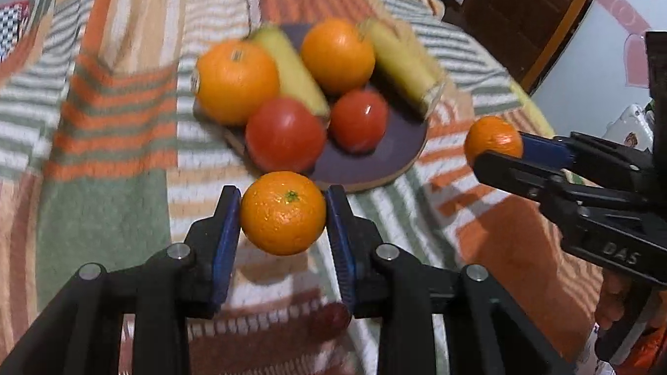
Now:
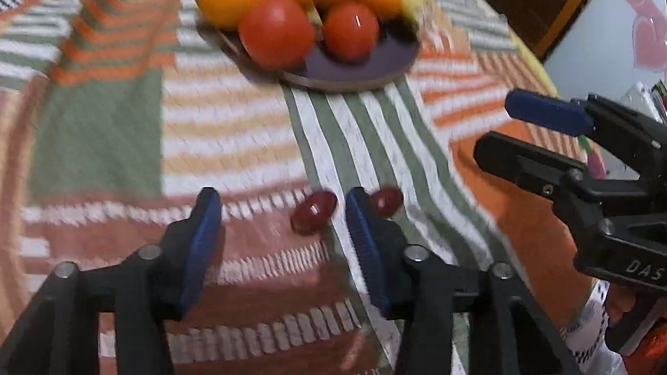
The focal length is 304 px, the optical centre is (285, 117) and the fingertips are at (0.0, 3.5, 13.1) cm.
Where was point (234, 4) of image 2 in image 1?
[237, 101]
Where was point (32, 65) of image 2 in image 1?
[23, 151]
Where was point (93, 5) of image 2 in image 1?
[83, 86]
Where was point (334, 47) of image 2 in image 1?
[344, 141]
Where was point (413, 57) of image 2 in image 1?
[423, 141]
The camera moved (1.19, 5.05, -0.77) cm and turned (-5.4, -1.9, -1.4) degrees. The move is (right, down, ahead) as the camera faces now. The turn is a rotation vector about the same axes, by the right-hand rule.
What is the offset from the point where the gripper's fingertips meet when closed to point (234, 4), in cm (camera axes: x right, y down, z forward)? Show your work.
In image 1: (237, 101)
Lens distortion: too large to triangulate
Depth by eye ≈ 20.2 cm
Right of the camera ≈ -3.6 cm
Down from the camera ≈ -8.0 cm
Offset = (right, down, depth) − fingertips = (-3.6, -8.0, 20.2) − (0.0, 3.5, 13.1) = (-3.6, -11.5, 7.1) cm
Is that point where the fingertips would close? no
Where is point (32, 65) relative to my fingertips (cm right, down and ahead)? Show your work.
In image 1: (23, 151)
Lens distortion: too large to triangulate
Depth by eye ≈ 18.8 cm
Right of the camera ≈ -21.5 cm
Down from the camera ≈ -4.4 cm
Offset = (right, down, depth) − fingertips = (-21.5, -4.4, 18.8) − (0.0, 3.5, 13.1) = (-21.5, -7.9, 5.7) cm
Is that point where the fingertips would close? no
